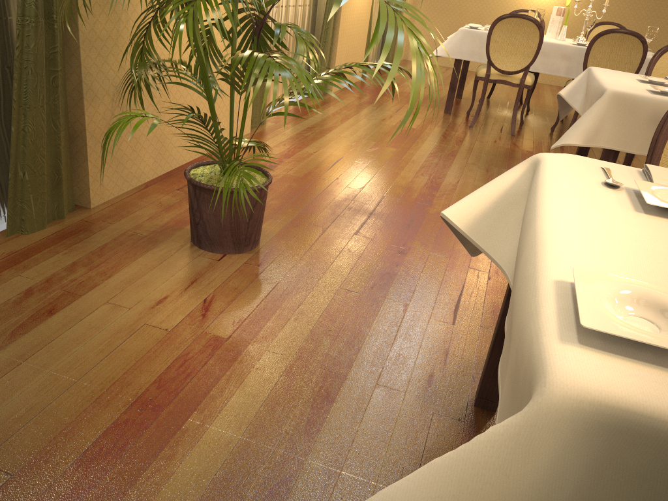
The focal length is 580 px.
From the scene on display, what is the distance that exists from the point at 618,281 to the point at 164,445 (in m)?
1.12

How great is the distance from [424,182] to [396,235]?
0.87 metres

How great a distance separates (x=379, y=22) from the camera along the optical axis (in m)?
1.57

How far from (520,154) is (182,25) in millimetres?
3354

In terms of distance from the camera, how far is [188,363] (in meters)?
1.70

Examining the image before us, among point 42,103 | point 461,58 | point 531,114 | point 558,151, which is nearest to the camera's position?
point 42,103

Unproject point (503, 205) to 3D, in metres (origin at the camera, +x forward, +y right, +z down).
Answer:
(1.36, 0.40, -0.10)

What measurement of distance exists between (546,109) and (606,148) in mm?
3910

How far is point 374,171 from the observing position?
141 inches

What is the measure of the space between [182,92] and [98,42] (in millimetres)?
711

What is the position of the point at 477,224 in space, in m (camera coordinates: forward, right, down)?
(1.36, 0.34, -0.06)

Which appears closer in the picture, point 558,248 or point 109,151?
point 558,248

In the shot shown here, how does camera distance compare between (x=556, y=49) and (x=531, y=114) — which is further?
(x=531, y=114)

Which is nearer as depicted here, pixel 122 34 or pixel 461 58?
pixel 122 34

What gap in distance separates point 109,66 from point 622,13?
7.36 metres

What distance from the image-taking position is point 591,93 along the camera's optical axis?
2.96 meters

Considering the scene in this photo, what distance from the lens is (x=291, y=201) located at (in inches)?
116

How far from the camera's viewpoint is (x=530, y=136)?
16.5 ft

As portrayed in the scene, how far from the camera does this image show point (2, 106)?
2.21 meters

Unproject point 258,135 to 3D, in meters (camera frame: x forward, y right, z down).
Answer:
(3.97, -0.52, -0.79)

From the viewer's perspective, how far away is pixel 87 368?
1.62 m

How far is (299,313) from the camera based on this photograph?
6.61 feet

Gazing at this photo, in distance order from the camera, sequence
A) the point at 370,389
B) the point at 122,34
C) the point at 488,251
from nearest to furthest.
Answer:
1. the point at 488,251
2. the point at 370,389
3. the point at 122,34
